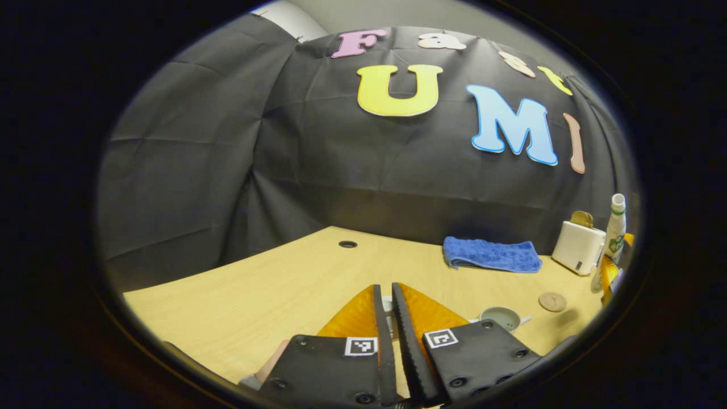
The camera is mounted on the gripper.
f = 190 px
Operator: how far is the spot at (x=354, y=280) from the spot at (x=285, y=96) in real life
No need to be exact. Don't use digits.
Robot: ninety-two centimetres
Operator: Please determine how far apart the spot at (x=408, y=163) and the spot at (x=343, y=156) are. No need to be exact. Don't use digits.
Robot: twenty-four centimetres
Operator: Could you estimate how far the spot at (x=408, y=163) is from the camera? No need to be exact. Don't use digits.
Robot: fifty-eight centimetres
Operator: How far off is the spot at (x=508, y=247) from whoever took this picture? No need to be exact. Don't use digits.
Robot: forty-five centimetres
